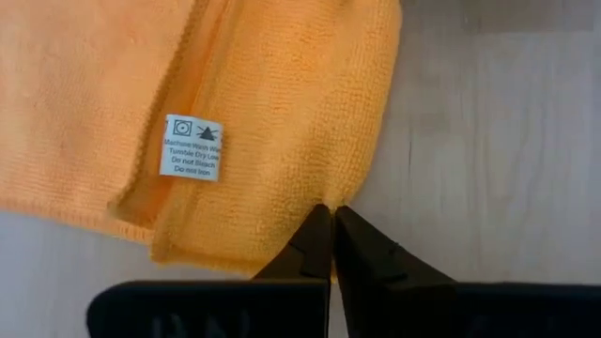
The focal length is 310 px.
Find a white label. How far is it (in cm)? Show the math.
Position in the image: (191, 156)
Opposite edges: (188, 177), (195, 117)
Span in the image = sqrt((195 - 188)^2 + (177 - 117)^2) = 60 px
True span ≈ 2.3 cm
Depth = focal length * true span / span in the image = 310 * 2.3 / 60 = 11.9 cm
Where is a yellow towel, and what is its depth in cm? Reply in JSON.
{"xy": [278, 70], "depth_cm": 12.1}
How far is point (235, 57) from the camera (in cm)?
12.4
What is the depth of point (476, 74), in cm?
11.1
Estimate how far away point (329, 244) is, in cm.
7.6
